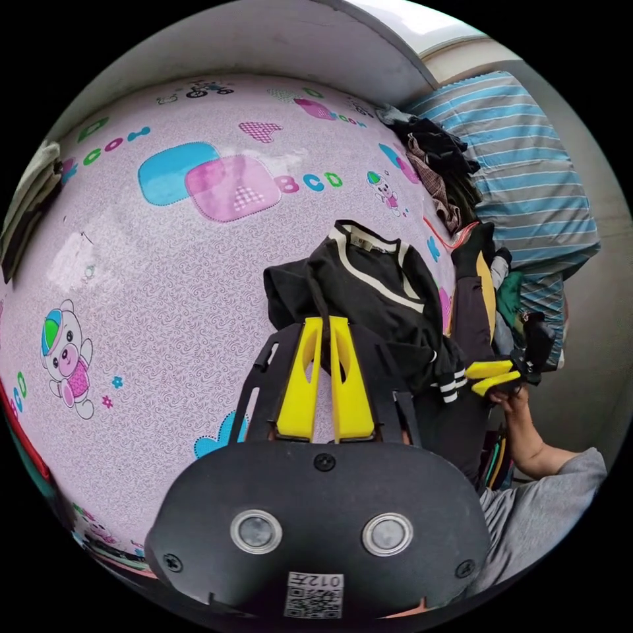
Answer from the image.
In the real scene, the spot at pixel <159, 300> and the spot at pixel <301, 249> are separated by 24 centimetres, point to point.
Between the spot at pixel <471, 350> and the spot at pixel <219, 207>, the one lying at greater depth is the spot at pixel <471, 350>.
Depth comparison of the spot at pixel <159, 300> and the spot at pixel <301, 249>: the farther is the spot at pixel <301, 249>.
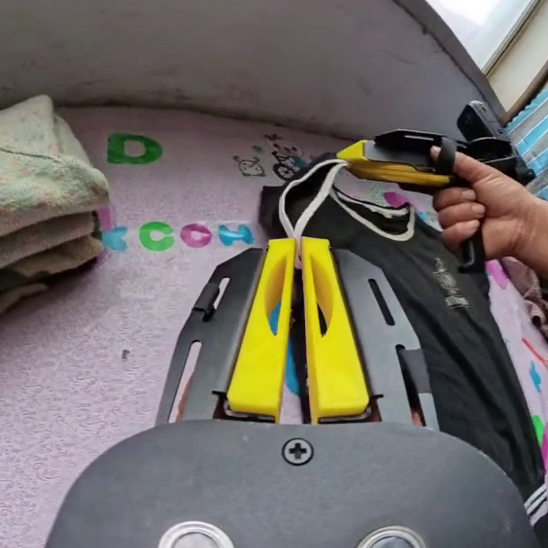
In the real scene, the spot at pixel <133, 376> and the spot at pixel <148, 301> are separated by 10 centimetres, point to point.
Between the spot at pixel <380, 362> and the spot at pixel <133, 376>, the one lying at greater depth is the spot at pixel <133, 376>.
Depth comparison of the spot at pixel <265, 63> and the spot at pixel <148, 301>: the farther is the spot at pixel <265, 63>.
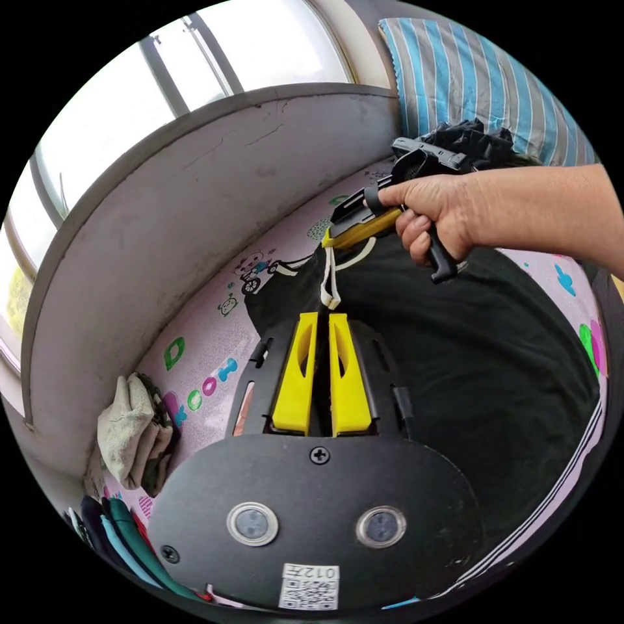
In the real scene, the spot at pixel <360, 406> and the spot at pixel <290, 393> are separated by 3 centimetres, point to point.
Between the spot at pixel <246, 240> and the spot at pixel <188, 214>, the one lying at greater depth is the spot at pixel <246, 240>.
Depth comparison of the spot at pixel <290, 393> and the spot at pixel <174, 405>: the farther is the spot at pixel <174, 405>.
